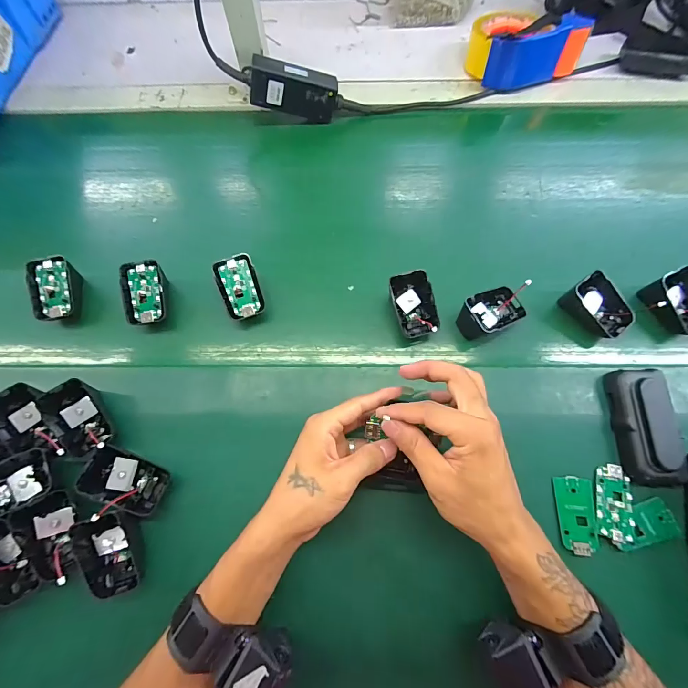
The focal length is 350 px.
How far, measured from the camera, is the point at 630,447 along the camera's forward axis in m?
0.34

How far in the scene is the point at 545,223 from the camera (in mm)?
442

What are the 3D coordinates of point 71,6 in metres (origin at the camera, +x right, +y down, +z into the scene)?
(-0.511, -0.633, 0.640)

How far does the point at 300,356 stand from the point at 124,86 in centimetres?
55.8

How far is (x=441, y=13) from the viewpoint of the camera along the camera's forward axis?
57.8 centimetres

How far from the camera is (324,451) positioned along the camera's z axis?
281mm

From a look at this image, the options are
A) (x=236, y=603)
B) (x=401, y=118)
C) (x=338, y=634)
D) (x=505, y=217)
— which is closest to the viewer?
(x=236, y=603)

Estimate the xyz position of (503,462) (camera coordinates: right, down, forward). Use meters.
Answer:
(0.111, 0.083, 0.246)

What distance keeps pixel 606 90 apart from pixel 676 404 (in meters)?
0.48

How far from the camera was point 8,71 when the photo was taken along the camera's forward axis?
53.5 cm

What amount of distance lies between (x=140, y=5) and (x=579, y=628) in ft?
3.40

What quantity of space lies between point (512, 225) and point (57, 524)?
593 millimetres

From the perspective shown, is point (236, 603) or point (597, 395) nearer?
point (236, 603)

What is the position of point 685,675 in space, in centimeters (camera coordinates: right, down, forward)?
(28.2, 27.3, 29.6)

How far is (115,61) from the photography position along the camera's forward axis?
567 millimetres

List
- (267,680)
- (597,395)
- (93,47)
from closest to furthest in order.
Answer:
(267,680)
(597,395)
(93,47)

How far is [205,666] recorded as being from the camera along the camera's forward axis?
24.5cm

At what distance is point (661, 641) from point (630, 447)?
0.16 metres

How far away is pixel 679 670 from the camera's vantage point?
29.7cm

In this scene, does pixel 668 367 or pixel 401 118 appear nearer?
pixel 668 367

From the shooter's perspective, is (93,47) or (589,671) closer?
(589,671)

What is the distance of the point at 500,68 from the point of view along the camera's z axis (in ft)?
1.68

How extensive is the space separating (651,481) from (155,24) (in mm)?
962
